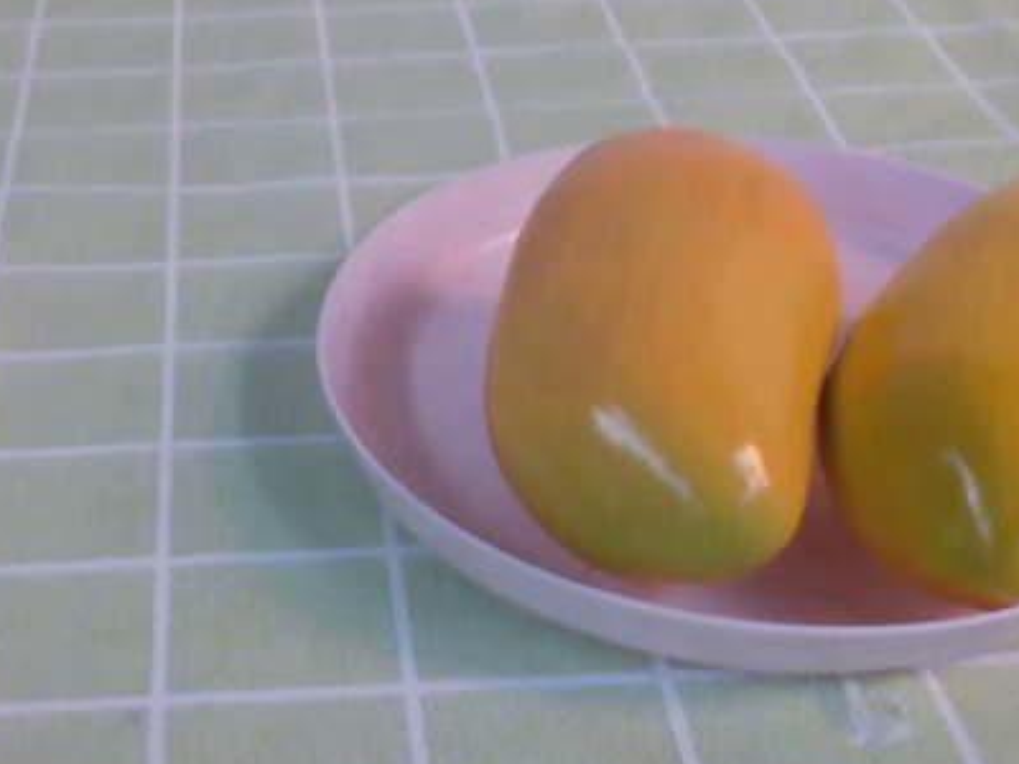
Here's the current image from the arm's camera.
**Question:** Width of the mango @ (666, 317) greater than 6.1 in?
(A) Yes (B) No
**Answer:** (B)

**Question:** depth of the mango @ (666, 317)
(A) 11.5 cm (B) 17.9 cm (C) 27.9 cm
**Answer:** (C)

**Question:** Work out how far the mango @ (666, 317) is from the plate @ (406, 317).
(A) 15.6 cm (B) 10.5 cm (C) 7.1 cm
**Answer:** (B)

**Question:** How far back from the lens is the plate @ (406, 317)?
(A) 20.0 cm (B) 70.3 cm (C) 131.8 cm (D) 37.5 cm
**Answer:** (D)

